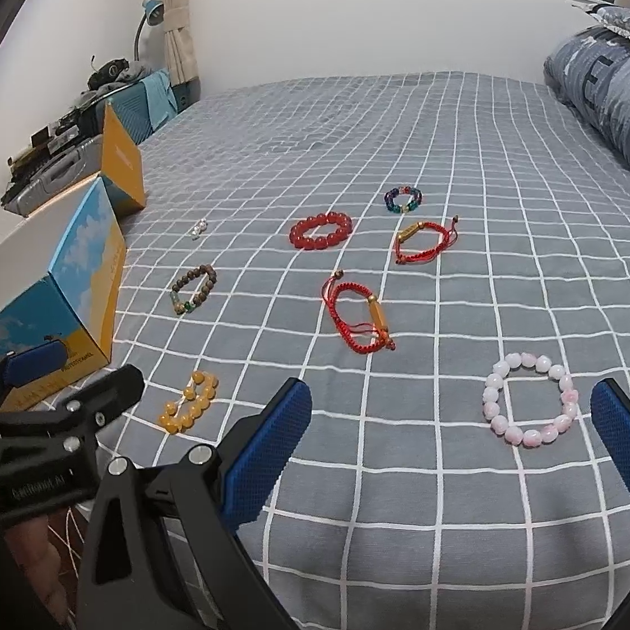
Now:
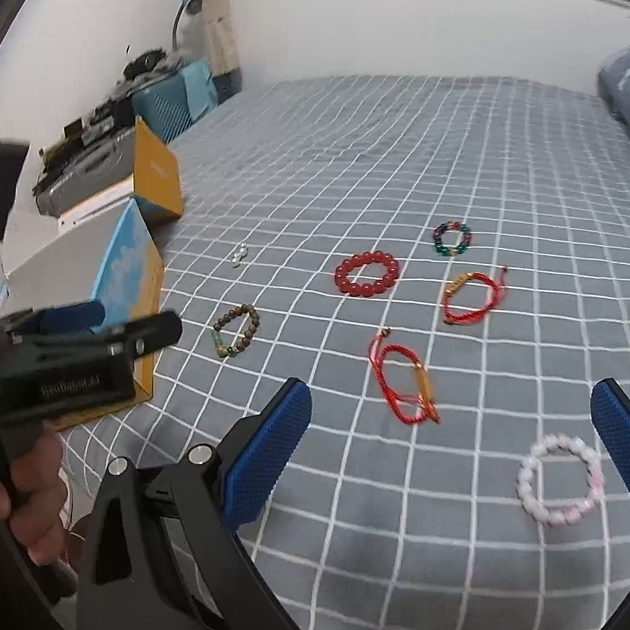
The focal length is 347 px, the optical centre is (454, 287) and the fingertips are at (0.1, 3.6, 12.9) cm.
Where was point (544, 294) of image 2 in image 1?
[495, 237]
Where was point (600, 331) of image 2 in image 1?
[555, 264]
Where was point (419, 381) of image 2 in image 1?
[373, 313]
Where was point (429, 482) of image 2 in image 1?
[387, 409]
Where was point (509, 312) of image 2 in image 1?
[461, 252]
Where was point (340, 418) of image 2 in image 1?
[293, 354]
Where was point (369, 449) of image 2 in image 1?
[322, 379]
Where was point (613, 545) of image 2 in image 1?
[601, 465]
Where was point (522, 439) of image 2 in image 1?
[484, 360]
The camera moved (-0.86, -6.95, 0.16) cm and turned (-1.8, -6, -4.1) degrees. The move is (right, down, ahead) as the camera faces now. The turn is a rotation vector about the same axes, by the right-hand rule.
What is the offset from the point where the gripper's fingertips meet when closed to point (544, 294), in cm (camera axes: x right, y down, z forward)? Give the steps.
In image 1: (495, 237)
Lens distortion: small
With the camera's turn undone = (495, 237) rotated by (1.8, 6, 4.1) degrees = (537, 229)
Parallax in y = 229 - 294 = -65 px
Pixels from centre = 229 - 287 = -58 px
Depth = (focal length × move down - pixels from centre × move ahead) / parallax = (347 × (-6.95) - (-58) × 0.16) / (-65) = (-2411.65 - (-9.28)) / (-65) = -2402.37 / (-65) = 37.0 cm
Right of the camera ≈ 9.8 cm
Down from the camera ≈ 0.8 cm
Offset = (right, down, depth) - fingertips = (9.8, 0.8, 37.0) - (0.1, 3.6, 12.9) = (9.7, -2.8, 24.1) cm
Between the fingers? no
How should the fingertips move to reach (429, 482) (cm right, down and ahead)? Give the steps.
In image 1: (387, 409)
Lens distortion: too large to triangulate
Estimated depth ≈ 22.0 cm
Right of the camera ≈ -1.8 cm
Down from the camera ≈ 14.0 cm
Offset = (right, down, depth) - fingertips = (-1.8, 14.0, 22.0) - (0.1, 3.6, 12.9) = (-1.9, 10.4, 9.1) cm
Between the fingers? no
